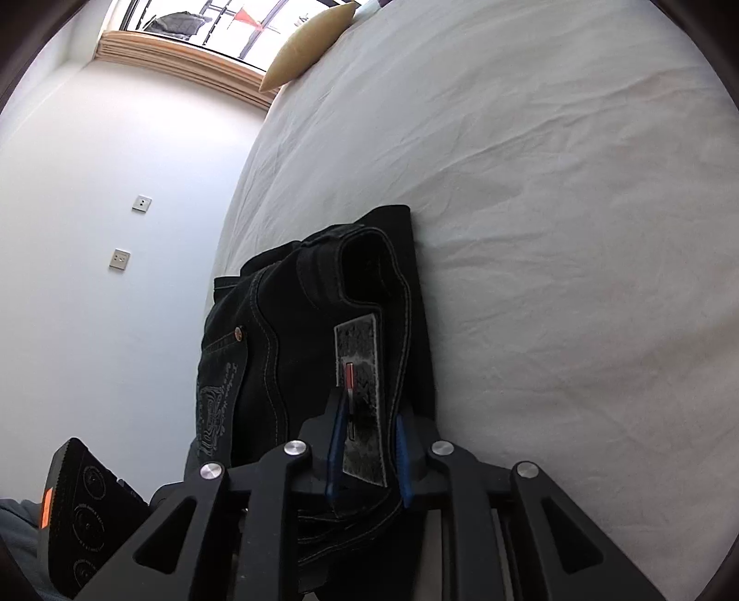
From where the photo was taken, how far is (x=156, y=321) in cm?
102.7

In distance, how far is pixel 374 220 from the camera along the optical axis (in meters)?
0.142

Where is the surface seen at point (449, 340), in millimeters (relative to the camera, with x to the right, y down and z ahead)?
(32, 9, 109)

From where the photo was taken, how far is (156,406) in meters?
0.915

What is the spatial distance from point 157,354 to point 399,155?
1.286 metres

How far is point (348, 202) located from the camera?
19.1 cm

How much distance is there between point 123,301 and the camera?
915 mm

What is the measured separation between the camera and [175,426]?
0.956m

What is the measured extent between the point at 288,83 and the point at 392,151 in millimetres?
1016

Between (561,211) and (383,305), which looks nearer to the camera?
(561,211)

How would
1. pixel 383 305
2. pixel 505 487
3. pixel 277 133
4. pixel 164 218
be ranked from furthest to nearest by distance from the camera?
1. pixel 164 218
2. pixel 277 133
3. pixel 383 305
4. pixel 505 487

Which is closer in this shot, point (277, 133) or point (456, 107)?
point (456, 107)

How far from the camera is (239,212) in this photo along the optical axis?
53.0cm

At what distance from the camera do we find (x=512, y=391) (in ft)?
0.279

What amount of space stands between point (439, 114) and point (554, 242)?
0.118 meters

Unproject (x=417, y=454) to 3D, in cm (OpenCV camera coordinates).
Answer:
(1.5, 4.0, 7.7)

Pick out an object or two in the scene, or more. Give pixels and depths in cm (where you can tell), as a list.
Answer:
- bed sheet (554, 230): 8.3 cm
- pants (287, 342): 15.4 cm
- tan cushion (309, 50)

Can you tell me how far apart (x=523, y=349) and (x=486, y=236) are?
49 mm
